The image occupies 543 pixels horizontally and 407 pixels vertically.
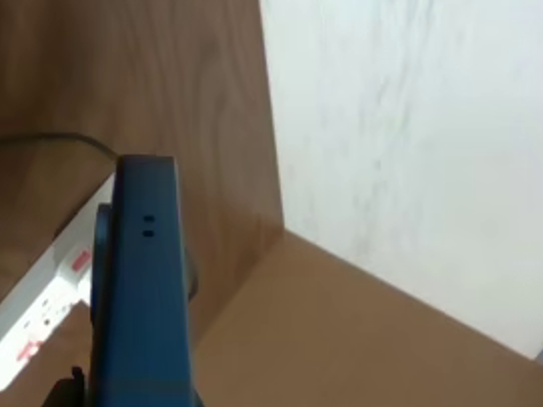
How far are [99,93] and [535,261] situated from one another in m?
0.47

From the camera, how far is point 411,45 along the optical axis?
562mm

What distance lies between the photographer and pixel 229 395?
2.840 feet

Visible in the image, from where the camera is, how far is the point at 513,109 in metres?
0.56

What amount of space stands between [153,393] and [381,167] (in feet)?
2.19

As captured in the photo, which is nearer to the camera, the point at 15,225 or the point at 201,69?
the point at 15,225

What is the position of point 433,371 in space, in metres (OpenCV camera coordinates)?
(0.192, 0.207, 0.864)

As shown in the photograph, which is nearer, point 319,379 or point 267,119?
point 267,119

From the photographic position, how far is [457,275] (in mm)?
815

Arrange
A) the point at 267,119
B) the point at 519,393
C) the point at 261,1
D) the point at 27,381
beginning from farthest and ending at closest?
the point at 519,393 > the point at 267,119 > the point at 261,1 > the point at 27,381

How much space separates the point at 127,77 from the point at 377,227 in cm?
43.5

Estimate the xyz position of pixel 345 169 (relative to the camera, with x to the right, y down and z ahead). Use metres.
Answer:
(0.079, -0.039, 0.775)

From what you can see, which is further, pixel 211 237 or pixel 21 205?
pixel 211 237

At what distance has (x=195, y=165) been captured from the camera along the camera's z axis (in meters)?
0.67

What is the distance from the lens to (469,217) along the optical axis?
708 mm

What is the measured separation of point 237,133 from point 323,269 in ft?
1.01

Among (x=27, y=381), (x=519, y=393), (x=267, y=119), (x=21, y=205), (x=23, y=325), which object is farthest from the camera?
(x=519, y=393)

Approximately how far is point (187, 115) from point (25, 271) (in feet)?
0.69

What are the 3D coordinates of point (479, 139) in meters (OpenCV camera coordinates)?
(0.173, -0.056, 0.608)

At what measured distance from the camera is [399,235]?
32.15 inches

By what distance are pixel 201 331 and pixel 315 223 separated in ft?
0.71

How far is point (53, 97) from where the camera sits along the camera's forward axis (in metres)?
0.43

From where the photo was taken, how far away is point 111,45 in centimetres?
45.8
